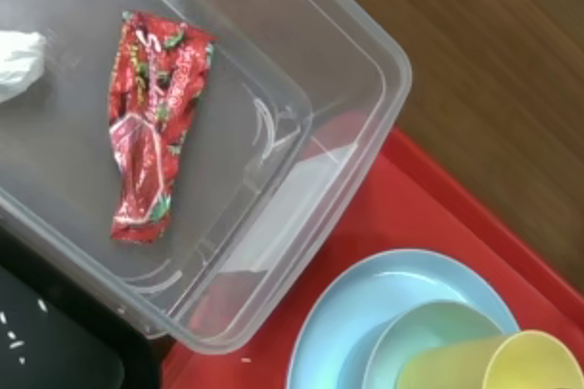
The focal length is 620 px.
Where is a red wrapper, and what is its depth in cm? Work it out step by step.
Position in the image: (161, 64)
Edge pixels: (109, 121), (184, 138)
Span in the image = √((184 − 109)² + (138 − 121)²) = 77 px
True span ≈ 4.2 cm
Depth = focal length × true span ÷ span in the image = 620 × 4.2 ÷ 77 = 33.8 cm
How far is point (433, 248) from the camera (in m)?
0.424
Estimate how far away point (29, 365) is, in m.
0.312
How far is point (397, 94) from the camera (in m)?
0.309
